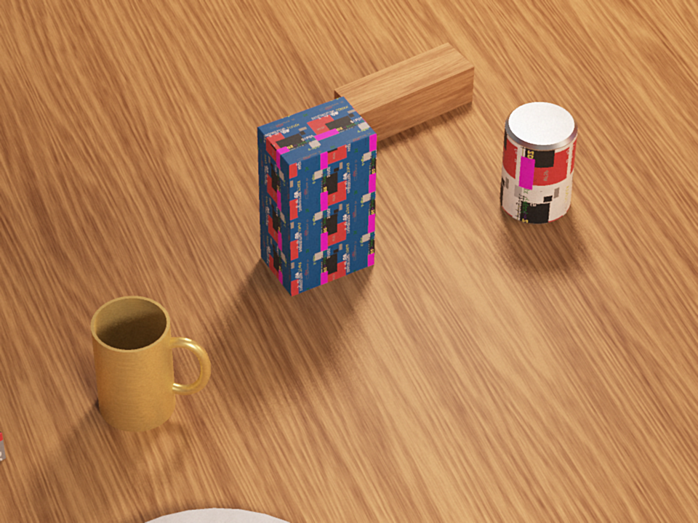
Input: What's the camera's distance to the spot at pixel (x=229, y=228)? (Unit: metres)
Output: Close to 2.34 m.
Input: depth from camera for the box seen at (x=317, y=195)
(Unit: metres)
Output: It's roughly 2.19 m from the lens.
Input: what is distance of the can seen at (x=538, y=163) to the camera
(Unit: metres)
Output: 2.28 m from the camera.
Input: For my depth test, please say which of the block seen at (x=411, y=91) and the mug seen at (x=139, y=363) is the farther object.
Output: It's the block.
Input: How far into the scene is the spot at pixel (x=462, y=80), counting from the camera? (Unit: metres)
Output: That's 2.46 m.
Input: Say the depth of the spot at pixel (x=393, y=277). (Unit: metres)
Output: Maybe 2.29 m.
